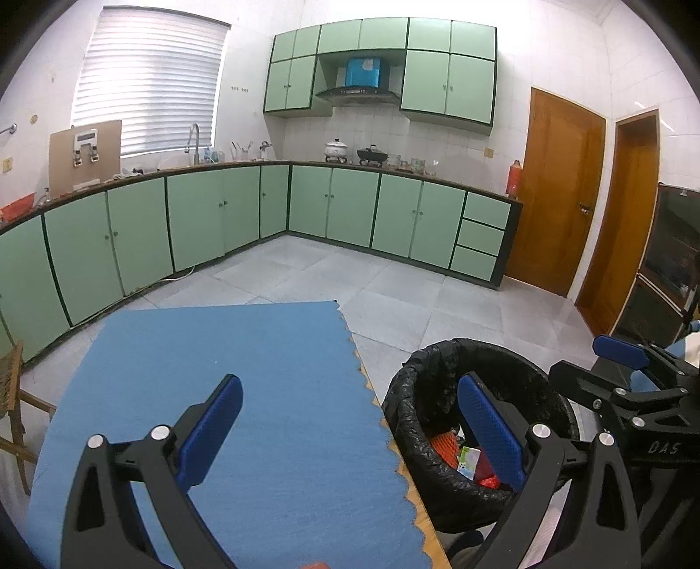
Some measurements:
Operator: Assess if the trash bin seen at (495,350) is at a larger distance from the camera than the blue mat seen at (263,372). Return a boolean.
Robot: True
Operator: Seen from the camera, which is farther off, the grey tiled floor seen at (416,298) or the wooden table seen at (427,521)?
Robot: The grey tiled floor.
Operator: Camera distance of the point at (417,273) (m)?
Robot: 2.15 meters.
